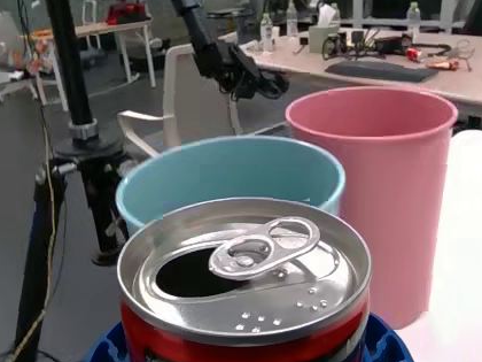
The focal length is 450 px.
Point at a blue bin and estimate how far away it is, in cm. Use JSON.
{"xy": [233, 183], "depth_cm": 40.5}
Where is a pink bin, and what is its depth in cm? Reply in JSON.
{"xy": [375, 187], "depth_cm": 39.3}
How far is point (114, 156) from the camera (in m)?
0.698
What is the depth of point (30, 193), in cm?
292.9
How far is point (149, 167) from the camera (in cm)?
36.5
